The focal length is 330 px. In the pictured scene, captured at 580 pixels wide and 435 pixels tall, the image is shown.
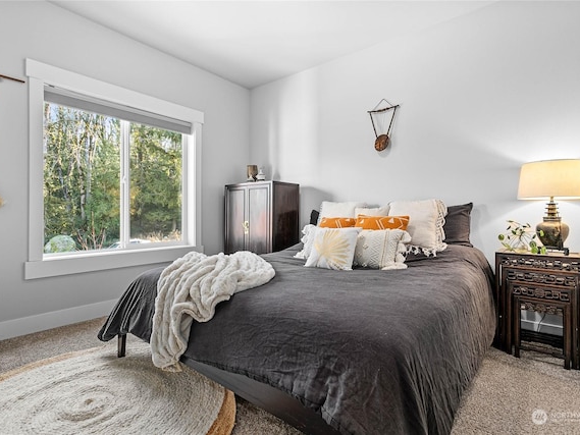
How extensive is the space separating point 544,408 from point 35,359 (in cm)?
292

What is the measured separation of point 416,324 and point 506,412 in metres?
0.88

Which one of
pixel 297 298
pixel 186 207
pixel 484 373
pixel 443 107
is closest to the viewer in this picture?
pixel 297 298

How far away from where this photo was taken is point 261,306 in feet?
4.50

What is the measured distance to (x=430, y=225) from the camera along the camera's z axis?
251 cm

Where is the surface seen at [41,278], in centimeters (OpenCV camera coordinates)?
(-202, 50, 259)

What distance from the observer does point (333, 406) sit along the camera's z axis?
1005 millimetres

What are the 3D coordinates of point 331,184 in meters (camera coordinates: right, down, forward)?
(0.46, -0.36, 3.63)

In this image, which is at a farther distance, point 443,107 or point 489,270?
point 443,107

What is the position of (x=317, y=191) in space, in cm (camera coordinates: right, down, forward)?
(31, -30, 375)

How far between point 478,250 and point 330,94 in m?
2.20

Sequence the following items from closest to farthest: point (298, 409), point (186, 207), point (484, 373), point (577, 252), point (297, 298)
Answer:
point (298, 409), point (297, 298), point (484, 373), point (577, 252), point (186, 207)

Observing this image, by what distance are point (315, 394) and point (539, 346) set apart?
2.12m

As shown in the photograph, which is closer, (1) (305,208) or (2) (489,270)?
(2) (489,270)

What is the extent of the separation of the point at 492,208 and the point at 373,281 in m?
1.58

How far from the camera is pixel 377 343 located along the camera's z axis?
3.40ft

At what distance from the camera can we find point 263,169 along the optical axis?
4.25m

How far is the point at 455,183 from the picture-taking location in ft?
9.42

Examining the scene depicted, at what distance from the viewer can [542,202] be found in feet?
8.16

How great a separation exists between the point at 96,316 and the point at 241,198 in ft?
6.06

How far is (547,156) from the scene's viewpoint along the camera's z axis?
2.48 m

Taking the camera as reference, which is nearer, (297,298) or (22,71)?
(297,298)

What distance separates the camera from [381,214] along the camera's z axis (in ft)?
9.32
